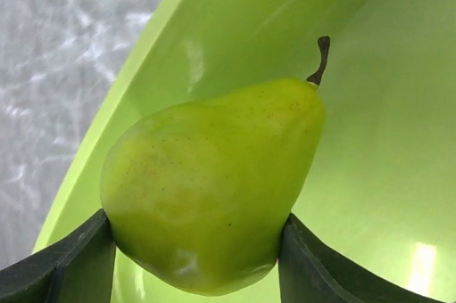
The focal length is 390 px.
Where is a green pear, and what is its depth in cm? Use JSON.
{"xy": [212, 181], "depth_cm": 11.5}
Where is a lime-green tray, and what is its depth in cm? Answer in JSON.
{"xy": [455, 136], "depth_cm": 16.0}
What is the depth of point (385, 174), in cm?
17.9
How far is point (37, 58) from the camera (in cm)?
33.4
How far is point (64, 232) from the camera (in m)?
0.219
